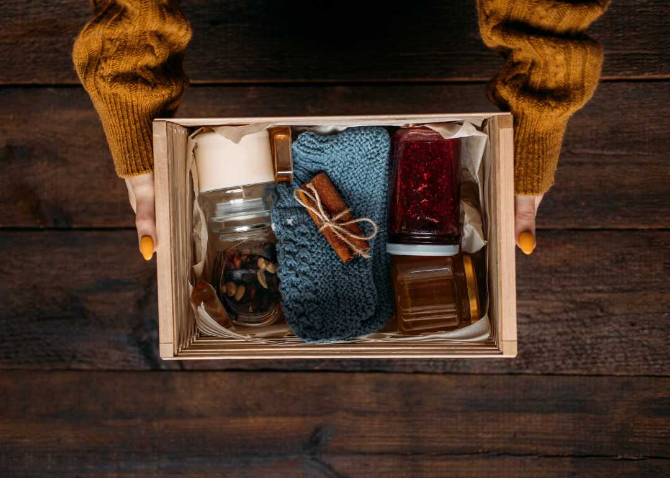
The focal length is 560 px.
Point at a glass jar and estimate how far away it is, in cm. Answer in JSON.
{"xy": [244, 252], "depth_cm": 53.6}
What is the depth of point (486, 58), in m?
0.65
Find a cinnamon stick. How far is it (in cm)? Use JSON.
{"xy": [333, 211], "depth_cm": 52.8}
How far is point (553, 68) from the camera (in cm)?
46.6
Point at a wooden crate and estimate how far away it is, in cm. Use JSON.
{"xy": [231, 349], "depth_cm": 49.9}
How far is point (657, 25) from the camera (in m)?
0.64
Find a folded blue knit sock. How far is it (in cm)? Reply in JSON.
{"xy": [310, 252], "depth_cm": 52.9}
